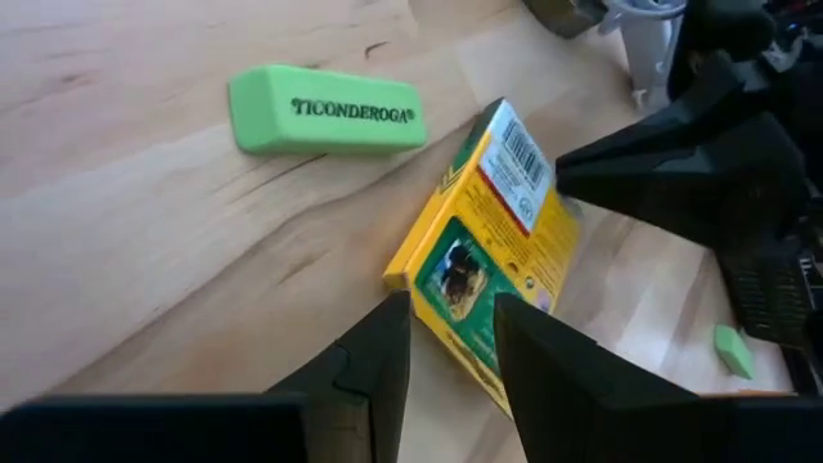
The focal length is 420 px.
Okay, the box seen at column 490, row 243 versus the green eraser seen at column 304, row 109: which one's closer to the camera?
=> The green eraser
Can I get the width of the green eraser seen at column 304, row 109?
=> 22 mm
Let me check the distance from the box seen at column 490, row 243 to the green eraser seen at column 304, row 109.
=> 79 mm
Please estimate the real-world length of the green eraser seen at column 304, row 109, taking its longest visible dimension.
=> 59 mm
